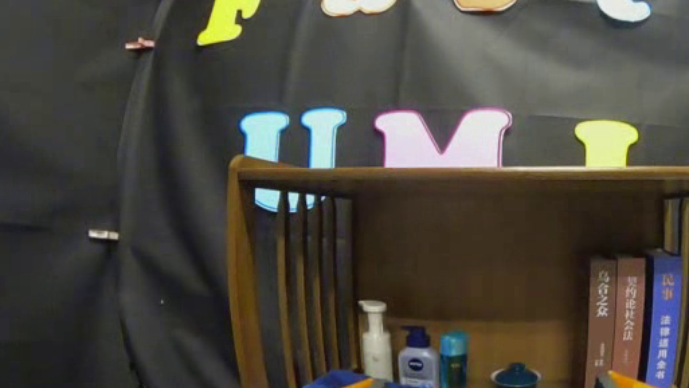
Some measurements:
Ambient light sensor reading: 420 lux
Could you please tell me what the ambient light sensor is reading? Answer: It reads 420 lux.
In terms of distance to the camera, which is greater: the point at x=305, y=337 or the point at x=558, y=24? Answer: point at x=558, y=24
How far is the point at x=504, y=129 from where the picture was taken? Measure in mm. A rough figure will do. Number only. Answer: 1010
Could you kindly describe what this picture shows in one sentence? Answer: The picture shows a wooden shelf holding bottles and books in front of a black cloth backdrop decorated with large colourful letters, with the orange tips of a gripper at the bottom edge.
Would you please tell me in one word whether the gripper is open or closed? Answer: Open
Compute the depth of the wooden cabinet at x=502, y=300 in camera coordinates. Measure in mm. A rough figure will do. Number only. Answer: 686
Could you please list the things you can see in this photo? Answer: I can see a wooden shelf, several books, some toiletry bottles, a dark teal lidded object, colourful letters, clips, a black cloth backdrop and orange gripper tips.
